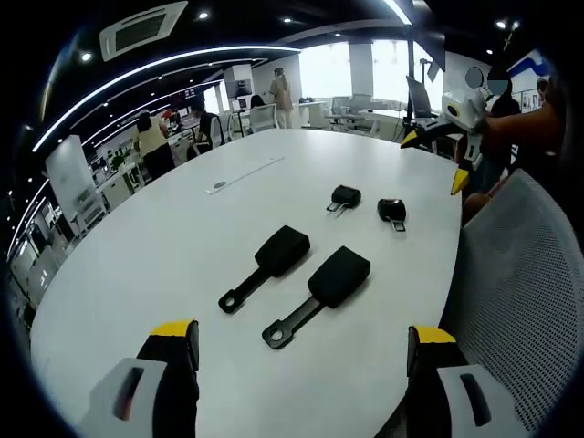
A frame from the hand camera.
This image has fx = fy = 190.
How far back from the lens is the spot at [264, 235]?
33.0 cm.
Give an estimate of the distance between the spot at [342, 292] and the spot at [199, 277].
21.9 cm.
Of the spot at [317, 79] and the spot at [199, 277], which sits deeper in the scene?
The spot at [317, 79].
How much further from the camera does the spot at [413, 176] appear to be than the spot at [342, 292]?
23.5 cm.
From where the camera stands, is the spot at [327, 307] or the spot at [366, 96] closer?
The spot at [327, 307].
